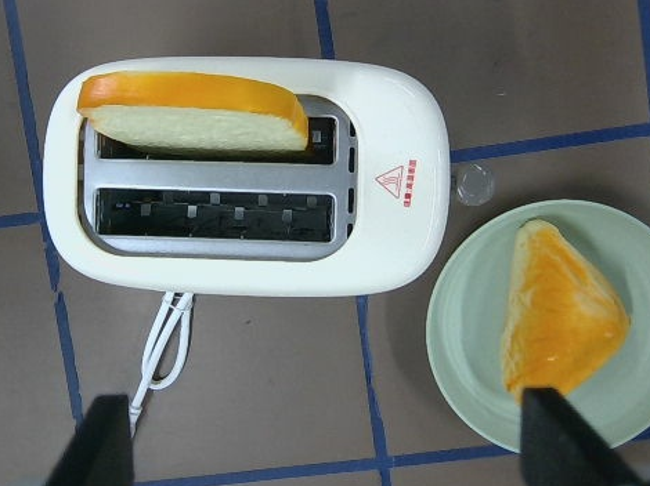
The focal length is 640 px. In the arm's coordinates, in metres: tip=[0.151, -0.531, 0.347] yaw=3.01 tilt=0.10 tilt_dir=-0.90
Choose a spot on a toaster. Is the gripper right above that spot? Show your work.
Toaster: pixel (242, 272)
Going straight down, the gripper lands at: (321, 273)
Error right in the image: about -0.042 m
Error up in the image: about 0.000 m
Image right, in the arm's axes = (cos(yaw), sin(yaw)) = (cos(3.01), sin(3.01)) = (-0.991, 0.131)
Image up, in the arm's axes = (-sin(yaw), cos(yaw)) = (-0.131, -0.991)
Move = error right * image right + error up * image up = -0.042 * (-0.991, 0.131) + 0.000 * (-0.131, -0.991) = (0.042, -0.006) m
Target = tip + move = (0.151, -0.531) + (0.042, -0.006) = (0.193, -0.537) m
Length of the move = sqrt(0.042^2 + (-0.006)^2) = 0.042 m
Lined up (within 0.02 m)? 0.042 >= 0.02, so no
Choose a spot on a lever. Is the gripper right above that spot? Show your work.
Lever: pixel (473, 182)
Going straight down, the gripper lands at: (321, 273)
Error right in the image: about 0.084 m
Error up in the image: about 0.047 m
Image right, in the arm's axes = (cos(yaw), sin(yaw)) = (cos(3.01), sin(3.01)) = (-0.991, 0.131)
Image up, in the arm's axes = (-sin(yaw), cos(yaw)) = (-0.131, -0.991)
Move = error right * image right + error up * image up = 0.084 * (-0.991, 0.131) + 0.047 * (-0.131, -0.991) = (-0.089, -0.036) m
Target = tip + move = (0.151, -0.531) + (-0.089, -0.036) = (0.062, -0.567) m
Length of the move = sqrt((-0.089)^2 + (-0.036)^2) = 0.096 m
Lined up (within 0.02 m)? 0.096 >= 0.02, so no
